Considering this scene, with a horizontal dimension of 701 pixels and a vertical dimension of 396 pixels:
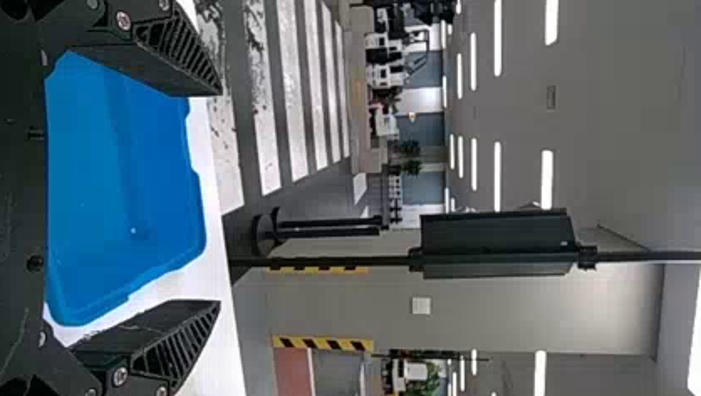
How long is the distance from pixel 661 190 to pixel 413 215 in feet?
30.920

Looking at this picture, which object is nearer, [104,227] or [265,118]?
[104,227]

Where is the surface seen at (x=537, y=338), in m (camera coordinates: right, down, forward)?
(1.286, 0.966, 2.474)

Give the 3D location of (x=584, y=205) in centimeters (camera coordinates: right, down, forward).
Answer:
(216.7, 7.0, 332.9)

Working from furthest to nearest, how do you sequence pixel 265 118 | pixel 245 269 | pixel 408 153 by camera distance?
pixel 408 153 → pixel 265 118 → pixel 245 269

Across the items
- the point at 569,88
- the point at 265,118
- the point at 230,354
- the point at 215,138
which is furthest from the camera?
the point at 569,88

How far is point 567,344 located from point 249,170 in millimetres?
2510

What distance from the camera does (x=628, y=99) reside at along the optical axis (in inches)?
104.72

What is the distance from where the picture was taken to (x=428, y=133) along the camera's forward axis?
450.31 inches

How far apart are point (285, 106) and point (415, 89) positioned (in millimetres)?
8763

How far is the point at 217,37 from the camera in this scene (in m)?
2.183

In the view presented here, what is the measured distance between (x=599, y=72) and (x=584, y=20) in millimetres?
589

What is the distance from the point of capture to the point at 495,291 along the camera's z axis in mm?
2477

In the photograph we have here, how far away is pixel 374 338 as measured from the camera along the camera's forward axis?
8.742ft

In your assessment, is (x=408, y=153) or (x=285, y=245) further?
(x=408, y=153)

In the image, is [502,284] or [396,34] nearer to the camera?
[502,284]

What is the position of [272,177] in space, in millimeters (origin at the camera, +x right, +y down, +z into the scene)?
(-641, -173, 2986)

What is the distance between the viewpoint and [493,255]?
1693 millimetres

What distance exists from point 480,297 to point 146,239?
94.61 inches

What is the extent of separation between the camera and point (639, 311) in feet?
7.693

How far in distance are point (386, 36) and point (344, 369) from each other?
7527 millimetres

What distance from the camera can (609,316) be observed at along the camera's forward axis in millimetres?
2379

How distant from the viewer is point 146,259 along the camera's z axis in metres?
0.457
